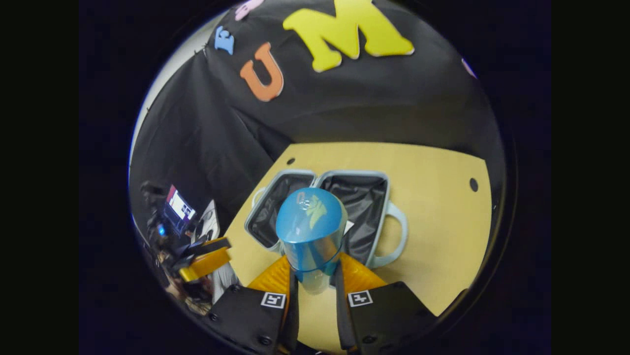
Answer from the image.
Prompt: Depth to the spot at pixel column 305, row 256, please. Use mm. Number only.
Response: 79

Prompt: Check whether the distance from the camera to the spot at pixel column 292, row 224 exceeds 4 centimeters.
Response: Yes.

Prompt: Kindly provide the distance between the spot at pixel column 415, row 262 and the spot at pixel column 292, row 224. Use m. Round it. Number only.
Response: 0.37

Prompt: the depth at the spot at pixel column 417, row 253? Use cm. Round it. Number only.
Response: 30

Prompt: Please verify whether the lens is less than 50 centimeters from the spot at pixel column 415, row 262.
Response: Yes.

